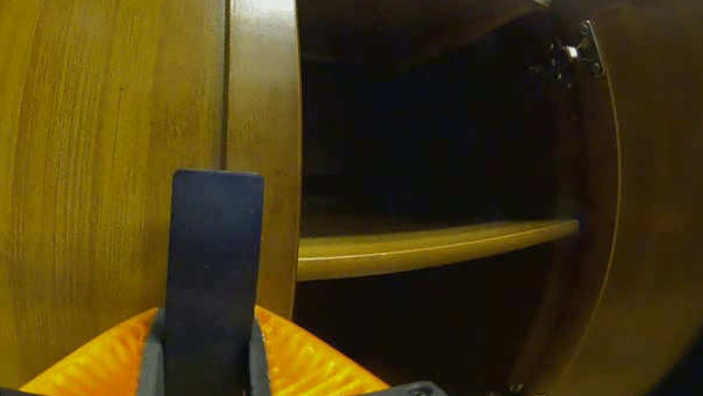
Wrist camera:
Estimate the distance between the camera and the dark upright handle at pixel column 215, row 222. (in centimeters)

The dark upright handle at pixel column 215, row 222 appears at a camera distance of 11.2 cm.

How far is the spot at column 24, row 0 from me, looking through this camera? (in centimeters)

The depth of the spot at column 24, row 0 is 9.4 cm.

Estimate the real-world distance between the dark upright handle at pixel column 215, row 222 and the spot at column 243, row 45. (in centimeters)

Going straight from the dark upright handle at pixel column 215, row 222 to the spot at column 243, row 45 covers 8.9 cm.

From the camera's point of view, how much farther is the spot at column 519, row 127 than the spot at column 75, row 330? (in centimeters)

Along the depth axis, the spot at column 519, row 127 lies beyond the spot at column 75, row 330 by 25.2 cm.

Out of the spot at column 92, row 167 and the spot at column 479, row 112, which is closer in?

Out of the spot at column 92, row 167 and the spot at column 479, row 112, closest to the camera is the spot at column 92, row 167.

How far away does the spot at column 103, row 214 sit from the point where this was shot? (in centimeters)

The depth of the spot at column 103, row 214 is 12.1 cm.

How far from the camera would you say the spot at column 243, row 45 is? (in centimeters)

The distance from the camera to the spot at column 243, row 45 comes out to 14.3 cm.

